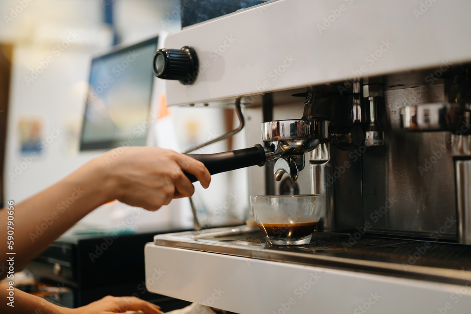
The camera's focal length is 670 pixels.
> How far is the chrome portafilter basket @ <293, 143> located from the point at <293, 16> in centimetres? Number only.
13.2
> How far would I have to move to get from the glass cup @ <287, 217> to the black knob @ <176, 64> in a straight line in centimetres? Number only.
22.2
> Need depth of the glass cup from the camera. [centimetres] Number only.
70.0
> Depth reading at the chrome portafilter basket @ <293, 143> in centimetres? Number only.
71.3
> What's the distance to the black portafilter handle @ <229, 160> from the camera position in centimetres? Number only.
70.0
